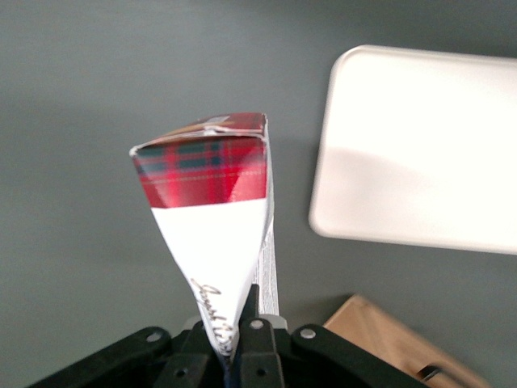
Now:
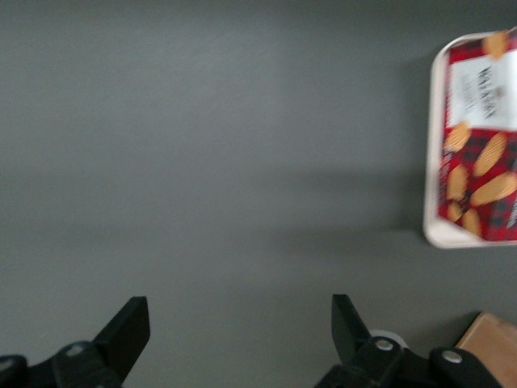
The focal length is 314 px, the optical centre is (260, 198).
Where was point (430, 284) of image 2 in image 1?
[312, 266]
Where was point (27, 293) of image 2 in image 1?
out of view
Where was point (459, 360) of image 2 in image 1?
on the gripper
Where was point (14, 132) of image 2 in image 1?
out of view
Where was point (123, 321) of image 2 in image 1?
on the gripper
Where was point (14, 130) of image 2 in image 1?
out of view
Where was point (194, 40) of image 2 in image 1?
out of view
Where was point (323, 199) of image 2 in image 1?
hidden
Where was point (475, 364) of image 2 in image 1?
on the gripper
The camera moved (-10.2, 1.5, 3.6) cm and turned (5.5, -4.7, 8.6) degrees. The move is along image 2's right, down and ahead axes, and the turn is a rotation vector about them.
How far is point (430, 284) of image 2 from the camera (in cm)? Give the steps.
Match in image 1: (312, 266)
Lens distortion: small
Corrected for the turn = (312, 266) rotated by (-5.5, 4.7, -8.6) degrees = (353, 289)
Shift in x = 353 - 430 = -77 px
Pixels from centre = 353 - 260 = 93 px
Depth = (focal length * move right - pixels from centre * move ahead) / shift = (314 * (-10.2) - 93 * 3.6) / (-77) = (-3202.8 - 334.8) / (-77) = -3537.6 / (-77) = 45.9 cm
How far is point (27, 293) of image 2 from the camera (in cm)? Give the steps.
Match in image 1: out of view, so can't triangulate
Depth by eye ≈ 49.6 cm
